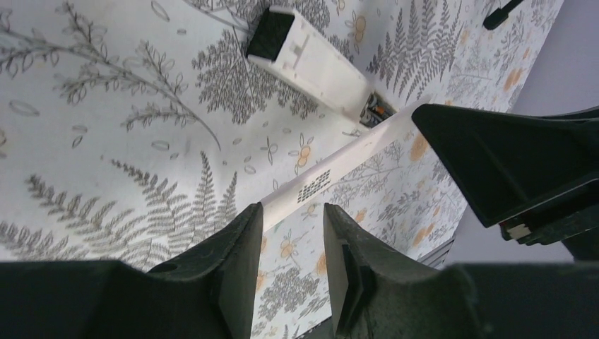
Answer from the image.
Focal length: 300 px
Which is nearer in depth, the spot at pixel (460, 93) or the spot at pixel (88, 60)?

spot at pixel (88, 60)

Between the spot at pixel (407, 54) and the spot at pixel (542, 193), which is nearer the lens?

spot at pixel (542, 193)

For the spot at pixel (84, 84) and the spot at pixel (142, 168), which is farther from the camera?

spot at pixel (142, 168)

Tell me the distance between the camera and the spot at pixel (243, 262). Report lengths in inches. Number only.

3.5

